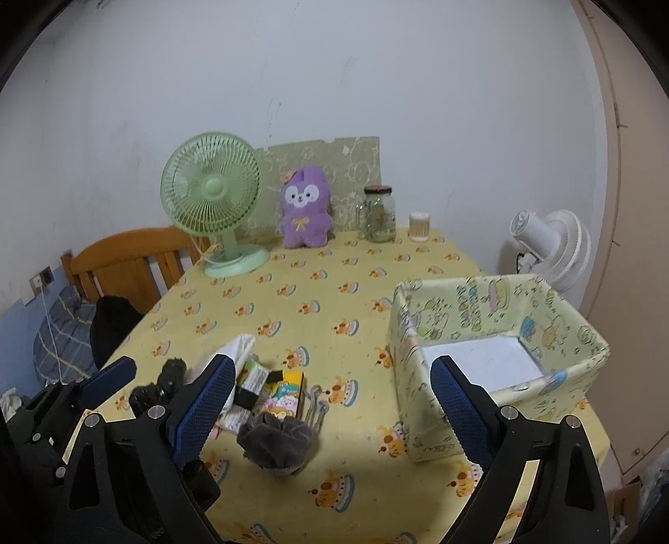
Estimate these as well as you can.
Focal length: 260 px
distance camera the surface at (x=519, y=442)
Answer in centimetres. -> 5.0 centimetres
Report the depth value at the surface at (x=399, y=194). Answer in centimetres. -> 69.4 centimetres
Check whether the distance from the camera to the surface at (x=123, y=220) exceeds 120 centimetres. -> no
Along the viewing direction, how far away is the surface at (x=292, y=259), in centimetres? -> 60.3 centimetres
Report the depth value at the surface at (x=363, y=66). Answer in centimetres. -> 50.9 centimetres
